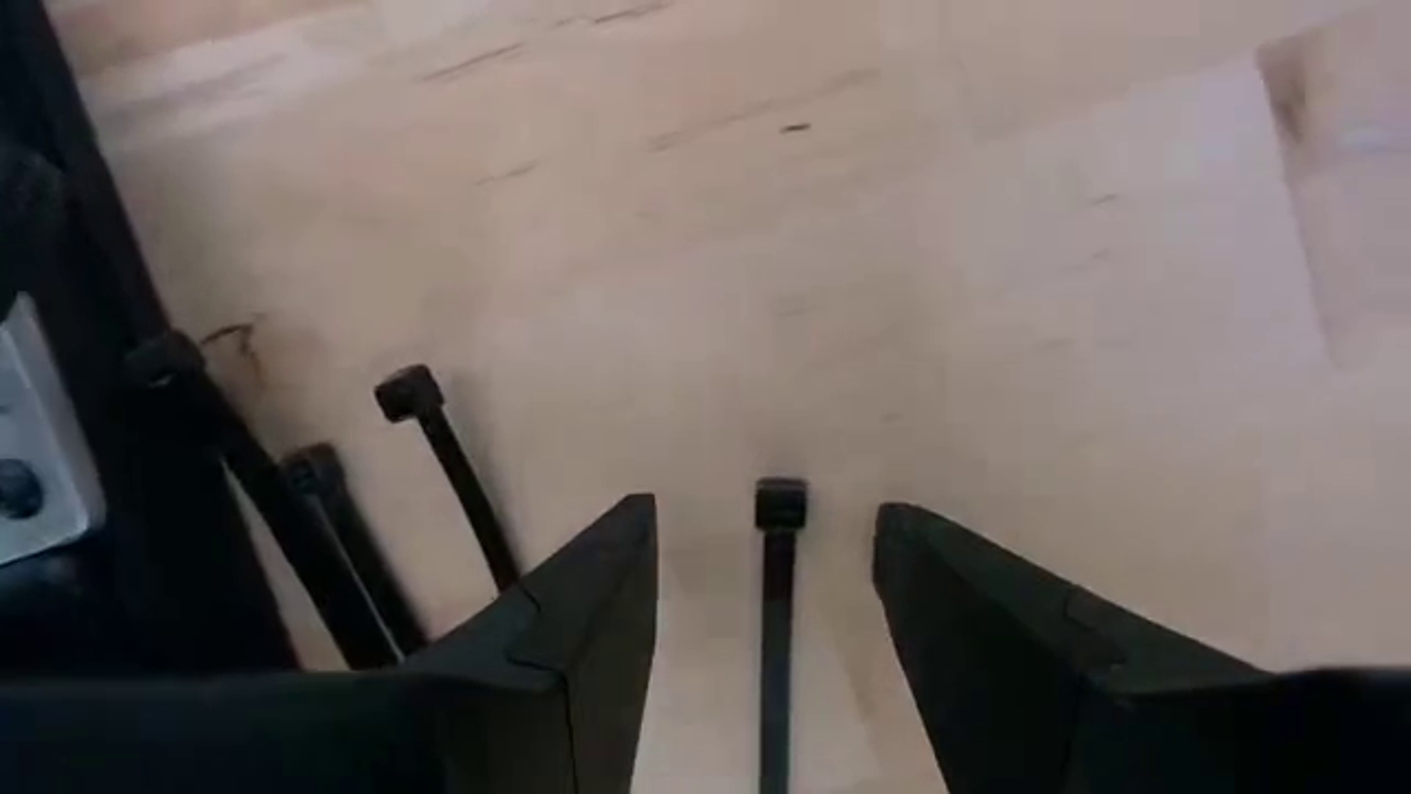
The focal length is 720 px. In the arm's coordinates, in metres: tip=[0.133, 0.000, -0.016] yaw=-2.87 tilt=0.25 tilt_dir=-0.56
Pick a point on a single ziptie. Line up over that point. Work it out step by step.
Single ziptie: pixel (777, 607)
Spot straight below the gripper: (776, 529)
Gap right in the image ~ 0.000 m
Gap up in the image ~ -0.009 m
Image right, in the arm's axes = (cos(yaw), sin(yaw)) = (cos(-2.87), sin(-2.87)) = (-0.963, -0.268)
Image up, in the arm's axes = (-sin(yaw), cos(yaw)) = (0.268, -0.963)
Move = gap right * image right + gap up * image up = 0.000 * (-0.963, -0.268) + (-0.009) * (0.268, -0.963) = (-0.002, 0.009) m
New position = tip + move = (0.133, 0.000) + (-0.002, 0.009) = (0.131, 0.009) m
Distance to move = sqrt((-0.002)**2 + 0.009**2) = 0.009 m
Lined up before moving (within 0.02 m)? 0.009 < 0.02, so yes
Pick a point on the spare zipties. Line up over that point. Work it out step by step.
Spare zipties: pixel (356, 541)
Spot straight below the gripper: (776, 529)
Gap right in the image ~ -0.068 m
Gap up in the image ~ -0.004 m
Image right, in the arm's axes = (cos(yaw), sin(yaw)) = (cos(-2.87), sin(-2.87)) = (-0.963, -0.268)
Image up, in the arm's axes = (-sin(yaw), cos(yaw)) = (0.268, -0.963)
Move = gap right * image right + gap up * image up = -0.068 * (-0.963, -0.268) + (-0.004) * (0.268, -0.963) = (0.064, 0.022) m
New position = tip + move = (0.133, 0.000) + (0.064, 0.022) = (0.197, 0.022) m
Distance to move = sqrt(0.064**2 + 0.022**2) = 0.068 m
Lined up before moving (within 0.02 m)? 0.068 >= 0.02, so no
